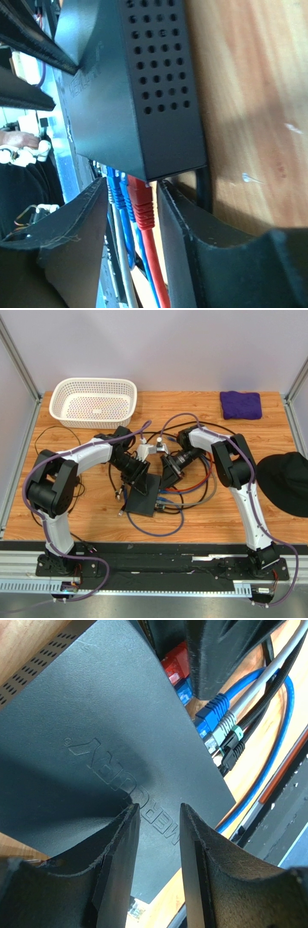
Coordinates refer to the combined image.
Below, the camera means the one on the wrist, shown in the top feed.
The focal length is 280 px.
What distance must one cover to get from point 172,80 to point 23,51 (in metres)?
0.078

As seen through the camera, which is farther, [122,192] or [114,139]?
[122,192]

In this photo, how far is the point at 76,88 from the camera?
0.586ft

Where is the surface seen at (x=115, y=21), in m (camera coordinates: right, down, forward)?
(-0.013, -0.044, 0.091)

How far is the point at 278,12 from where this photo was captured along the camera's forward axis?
0.072m

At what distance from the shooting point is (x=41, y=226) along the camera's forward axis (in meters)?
0.080

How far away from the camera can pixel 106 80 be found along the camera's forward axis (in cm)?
11.3

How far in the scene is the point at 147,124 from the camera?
9.4 centimetres

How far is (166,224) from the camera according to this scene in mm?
104

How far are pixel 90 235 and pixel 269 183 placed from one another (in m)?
0.058

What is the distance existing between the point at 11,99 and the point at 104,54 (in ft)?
0.202

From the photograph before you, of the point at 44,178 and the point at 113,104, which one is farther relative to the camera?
the point at 44,178

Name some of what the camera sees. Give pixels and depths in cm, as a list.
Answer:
- red plug (141,200): 13.6 cm

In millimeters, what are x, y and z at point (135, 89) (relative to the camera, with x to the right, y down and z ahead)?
(-6, -21, 91)

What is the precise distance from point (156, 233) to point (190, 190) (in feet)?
0.159

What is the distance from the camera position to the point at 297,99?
73 mm

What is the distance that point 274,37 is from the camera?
0.075 metres

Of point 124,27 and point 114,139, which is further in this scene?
point 114,139
